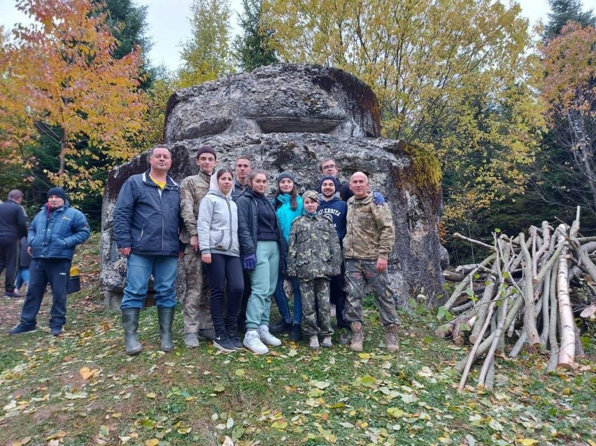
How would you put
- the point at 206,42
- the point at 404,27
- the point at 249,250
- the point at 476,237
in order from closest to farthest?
1. the point at 249,250
2. the point at 404,27
3. the point at 476,237
4. the point at 206,42

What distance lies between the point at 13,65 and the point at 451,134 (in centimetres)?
1327

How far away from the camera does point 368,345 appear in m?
4.52

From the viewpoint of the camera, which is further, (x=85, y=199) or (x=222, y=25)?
(x=222, y=25)

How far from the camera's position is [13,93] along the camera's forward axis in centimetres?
927

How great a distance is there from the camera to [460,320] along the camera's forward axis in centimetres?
511

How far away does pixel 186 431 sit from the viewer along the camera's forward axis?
289 centimetres

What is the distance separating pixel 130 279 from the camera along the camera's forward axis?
13.0 ft

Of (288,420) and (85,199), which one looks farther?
(85,199)

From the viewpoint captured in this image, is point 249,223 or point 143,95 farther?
point 143,95

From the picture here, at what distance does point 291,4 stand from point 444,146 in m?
7.34

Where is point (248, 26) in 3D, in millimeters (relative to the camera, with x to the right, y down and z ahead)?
(-2384, -9424, 19219)

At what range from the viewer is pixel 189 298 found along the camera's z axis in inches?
167

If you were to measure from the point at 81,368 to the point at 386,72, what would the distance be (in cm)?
1149

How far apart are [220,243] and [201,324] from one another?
3.55 feet

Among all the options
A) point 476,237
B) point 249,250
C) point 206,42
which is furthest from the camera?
point 206,42

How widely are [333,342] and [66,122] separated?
27.8 feet

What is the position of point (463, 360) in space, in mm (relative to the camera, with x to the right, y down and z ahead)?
(1703, 1412, 4125)

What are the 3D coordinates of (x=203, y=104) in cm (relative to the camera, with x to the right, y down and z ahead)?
(-167, -209, 709)

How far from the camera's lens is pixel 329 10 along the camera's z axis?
42.2 ft

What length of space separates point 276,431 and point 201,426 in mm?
557

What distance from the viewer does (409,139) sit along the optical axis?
14.1 meters

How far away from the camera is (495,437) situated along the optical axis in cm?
299
